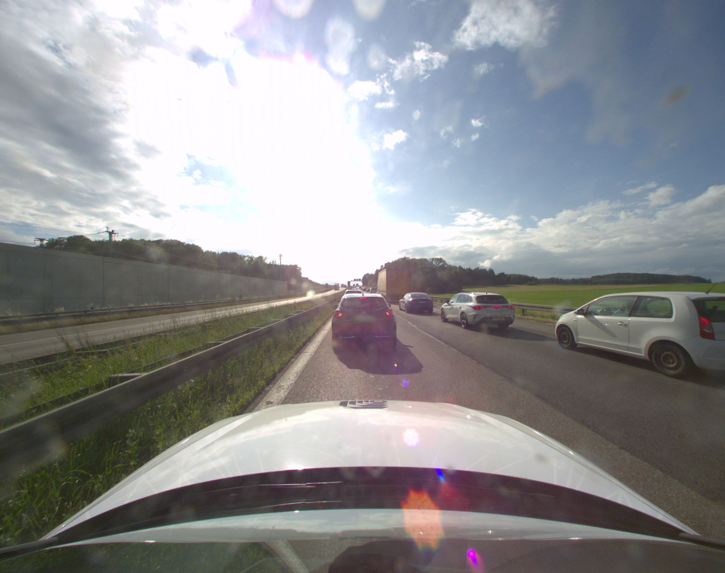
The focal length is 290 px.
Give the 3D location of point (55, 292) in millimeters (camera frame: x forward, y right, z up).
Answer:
(24004, -25523, -474)

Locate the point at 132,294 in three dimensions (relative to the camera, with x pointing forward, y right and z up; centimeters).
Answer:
(3247, -2575, -92)

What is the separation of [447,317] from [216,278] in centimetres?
4922

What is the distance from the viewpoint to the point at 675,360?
506 cm

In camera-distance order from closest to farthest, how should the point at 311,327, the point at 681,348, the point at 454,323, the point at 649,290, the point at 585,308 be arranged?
the point at 681,348 < the point at 649,290 < the point at 585,308 < the point at 311,327 < the point at 454,323

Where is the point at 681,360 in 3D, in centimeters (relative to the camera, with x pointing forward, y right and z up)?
(489, 526, -121)

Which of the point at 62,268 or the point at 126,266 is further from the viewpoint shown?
the point at 126,266

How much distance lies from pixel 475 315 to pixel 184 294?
143 ft

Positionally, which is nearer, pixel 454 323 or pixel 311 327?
pixel 311 327

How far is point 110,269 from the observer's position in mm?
29672

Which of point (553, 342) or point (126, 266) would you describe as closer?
point (553, 342)

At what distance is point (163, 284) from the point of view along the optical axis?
37842 mm

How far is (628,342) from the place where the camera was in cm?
584

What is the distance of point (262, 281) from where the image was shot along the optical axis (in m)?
78.6

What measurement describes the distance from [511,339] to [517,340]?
226 mm

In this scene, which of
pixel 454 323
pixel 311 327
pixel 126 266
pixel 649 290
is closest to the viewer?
pixel 649 290

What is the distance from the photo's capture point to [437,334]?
9.96 metres

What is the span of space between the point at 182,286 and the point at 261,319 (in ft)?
130

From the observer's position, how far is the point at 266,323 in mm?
8348

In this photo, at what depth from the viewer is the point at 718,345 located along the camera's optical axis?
4.73m

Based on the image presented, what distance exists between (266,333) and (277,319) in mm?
2277

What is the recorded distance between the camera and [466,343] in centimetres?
816

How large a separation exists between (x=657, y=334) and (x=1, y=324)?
1045 inches
